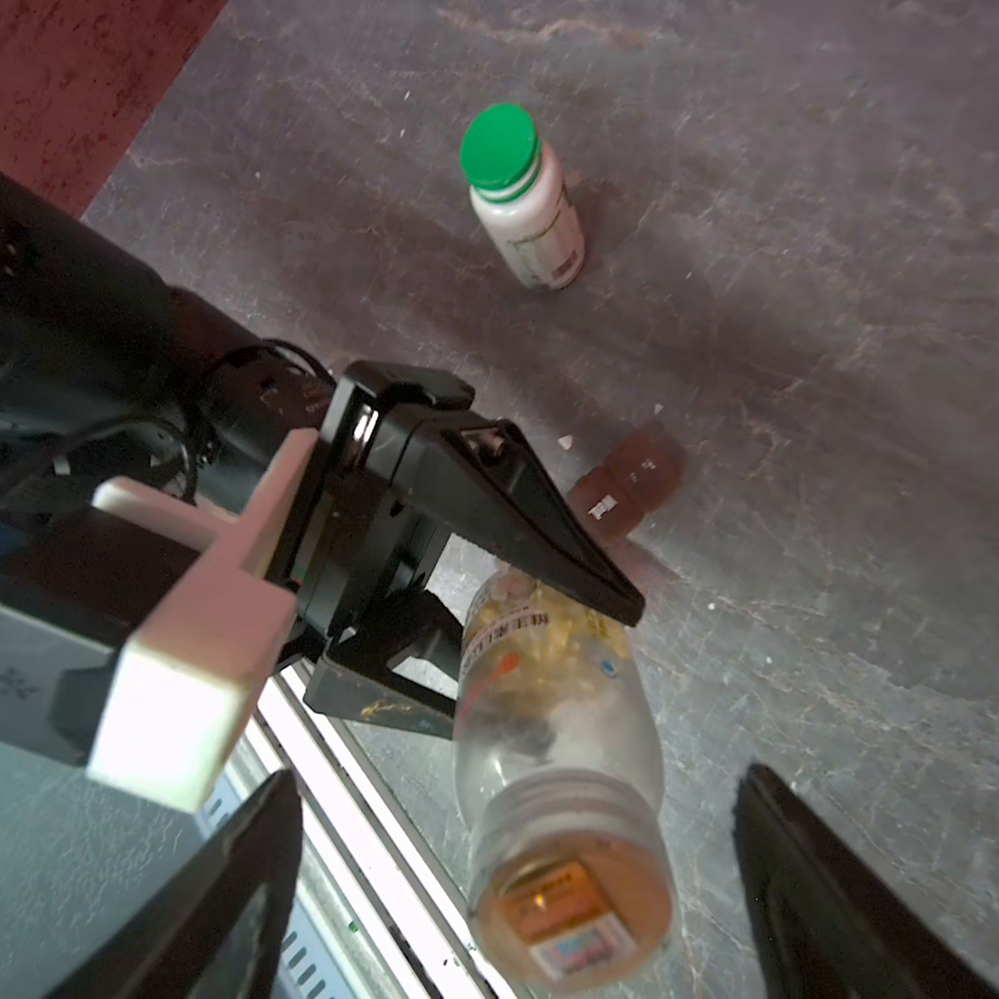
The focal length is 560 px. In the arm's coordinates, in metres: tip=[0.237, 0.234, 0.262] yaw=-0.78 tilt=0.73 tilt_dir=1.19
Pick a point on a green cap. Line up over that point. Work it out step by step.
Green cap: at (499, 147)
Where the gripper would land: (536, 773)
Gap right in the picture: about -0.047 m
Gap up in the picture: about 0.236 m
Picture right, in the arm's axes = (cos(yaw), sin(yaw)) = (cos(-0.78), sin(-0.78)) = (0.711, -0.703)
Picture up, in the arm's axes = (-sin(yaw), cos(yaw)) = (0.703, 0.711)
Move = gap right * picture right + gap up * picture up = -0.047 * (0.711, -0.703) + 0.236 * (0.703, 0.711) = (0.132, 0.201) m
Target = tip + move = (0.237, 0.234) + (0.132, 0.201) = (0.369, 0.435) m
Length of the move = sqrt(0.132^2 + 0.201^2) = 0.240 m
Lined up already (within 0.02 m)? 0.240 >= 0.02, so no
